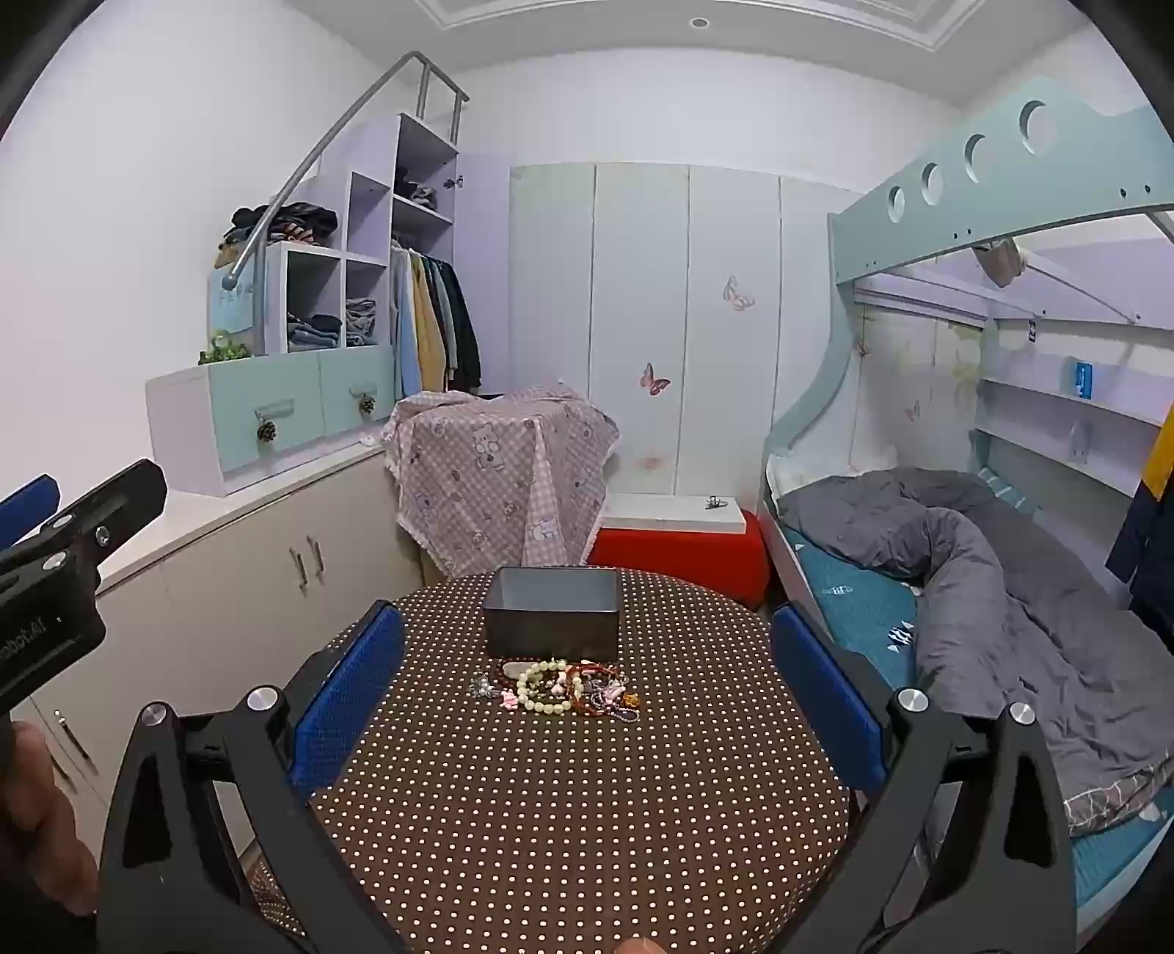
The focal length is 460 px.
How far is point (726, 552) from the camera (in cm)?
160.5
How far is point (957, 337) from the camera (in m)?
1.482
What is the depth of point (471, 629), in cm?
51.4
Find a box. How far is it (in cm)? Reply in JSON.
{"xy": [540, 610], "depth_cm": 44.6}
